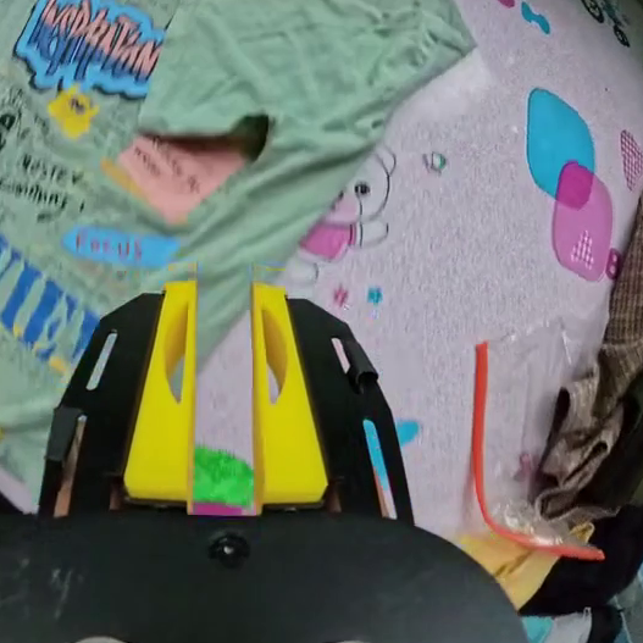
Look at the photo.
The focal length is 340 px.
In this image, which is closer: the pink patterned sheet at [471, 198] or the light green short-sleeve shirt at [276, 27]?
light green short-sleeve shirt
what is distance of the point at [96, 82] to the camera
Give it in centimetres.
22.3
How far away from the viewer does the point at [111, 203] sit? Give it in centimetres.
25.4
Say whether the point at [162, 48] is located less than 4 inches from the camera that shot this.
No.
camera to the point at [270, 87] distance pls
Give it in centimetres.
26.5
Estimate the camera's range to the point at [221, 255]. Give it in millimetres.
281
